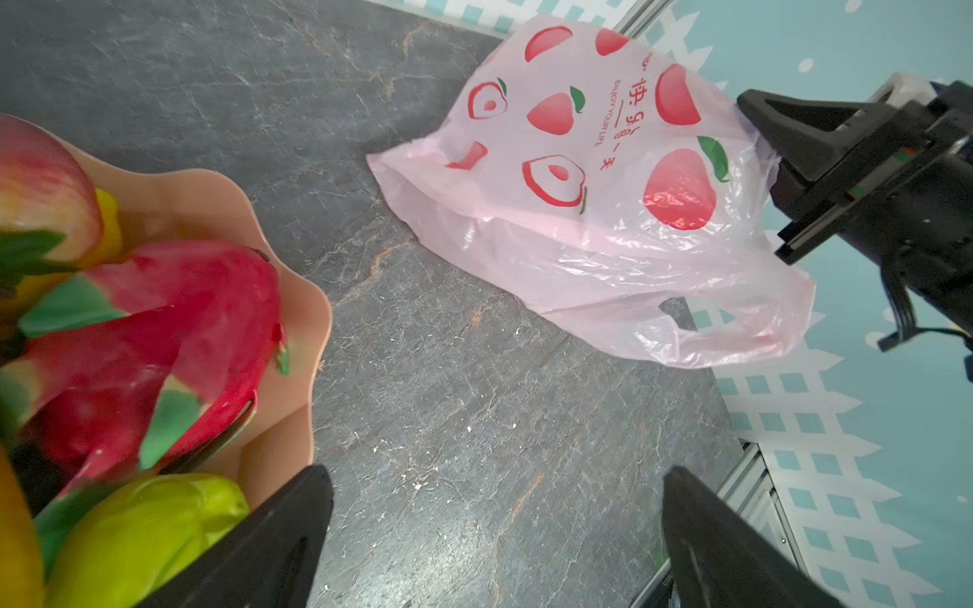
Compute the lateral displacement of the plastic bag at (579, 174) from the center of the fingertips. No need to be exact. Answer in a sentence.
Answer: That's 69 millimeters to the right.
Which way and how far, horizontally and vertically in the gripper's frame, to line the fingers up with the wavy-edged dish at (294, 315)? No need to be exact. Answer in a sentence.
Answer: Move 130 millimeters to the left and 27 millimeters down.
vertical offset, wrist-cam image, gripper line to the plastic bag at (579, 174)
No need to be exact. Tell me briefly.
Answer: Estimate: 48 millimeters up.
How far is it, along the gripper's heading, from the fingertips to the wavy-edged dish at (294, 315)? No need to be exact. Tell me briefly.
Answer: About 137 millimeters, forward only.
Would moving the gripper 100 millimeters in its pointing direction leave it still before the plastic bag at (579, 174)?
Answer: yes
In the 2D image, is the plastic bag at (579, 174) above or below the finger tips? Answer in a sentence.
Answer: In the 2D image, the plastic bag at (579, 174) is above the finger tips.
